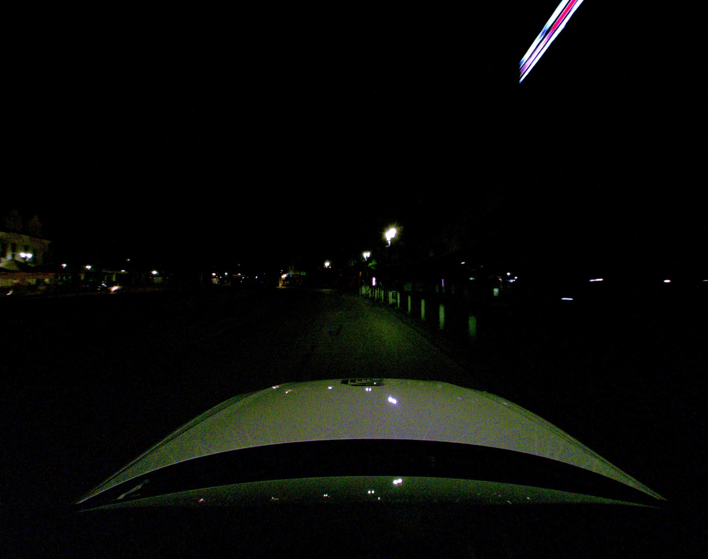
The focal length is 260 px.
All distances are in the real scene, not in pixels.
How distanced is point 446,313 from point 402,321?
2.56 meters

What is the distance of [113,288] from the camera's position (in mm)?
49916

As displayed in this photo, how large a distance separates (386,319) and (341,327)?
2.34 metres

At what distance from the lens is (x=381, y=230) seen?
3334 cm

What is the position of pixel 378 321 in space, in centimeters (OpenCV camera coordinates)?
(74, 163, 999)

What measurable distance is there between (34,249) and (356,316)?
5138 centimetres

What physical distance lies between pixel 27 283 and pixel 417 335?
3803cm

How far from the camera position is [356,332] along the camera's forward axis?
25.7 feet

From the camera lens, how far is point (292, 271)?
70954 mm

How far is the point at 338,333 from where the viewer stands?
783cm

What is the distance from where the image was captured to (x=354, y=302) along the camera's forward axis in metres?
18.7

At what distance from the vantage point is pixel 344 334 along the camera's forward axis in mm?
7681

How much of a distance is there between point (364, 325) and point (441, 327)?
2.75 meters

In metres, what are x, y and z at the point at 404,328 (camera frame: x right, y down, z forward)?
(1.46, 1.62, 8.56)

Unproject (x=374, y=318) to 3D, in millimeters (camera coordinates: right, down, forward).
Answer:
(654, 1630, 10853)

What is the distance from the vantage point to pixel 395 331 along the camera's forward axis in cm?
804

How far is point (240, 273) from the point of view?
66.2 metres
